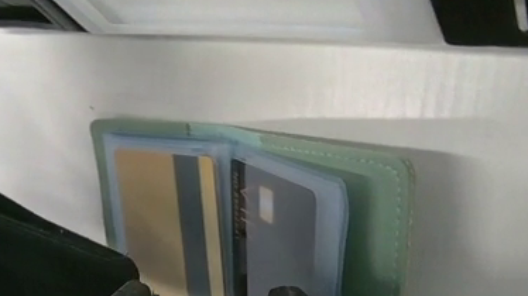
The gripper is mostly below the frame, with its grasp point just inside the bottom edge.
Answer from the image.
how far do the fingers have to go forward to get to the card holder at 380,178 28 millimetres
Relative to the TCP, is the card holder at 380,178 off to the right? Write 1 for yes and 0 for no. 1
